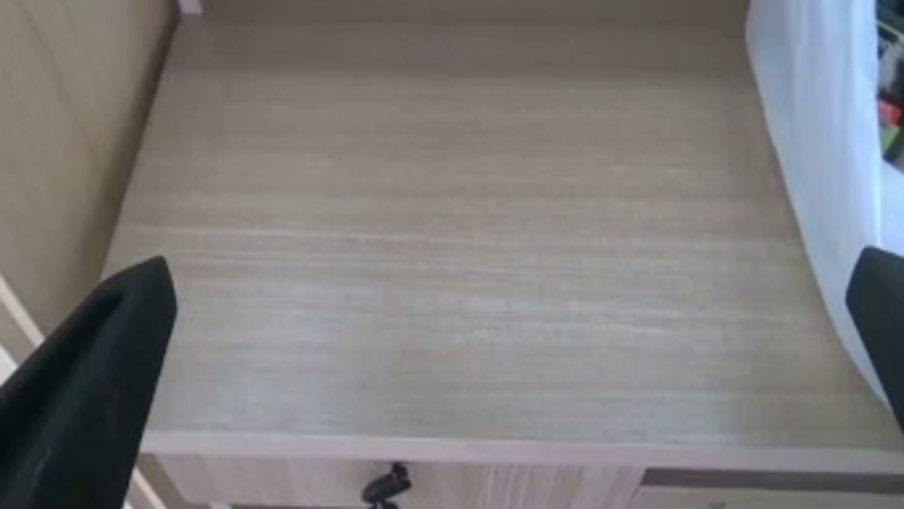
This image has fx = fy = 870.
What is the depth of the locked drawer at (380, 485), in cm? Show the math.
Actual size ≈ 28.0 cm
Opposite edges: (174, 481), (633, 492)
Apparent size = √((633 − 174)² + (492 − 481)²) = 459 px
Depth = focal length × actual size / apparent size = 870 × 28.0 / 459 = 53.1 cm
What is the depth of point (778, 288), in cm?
48.2
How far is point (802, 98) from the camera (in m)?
0.458
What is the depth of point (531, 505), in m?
0.550
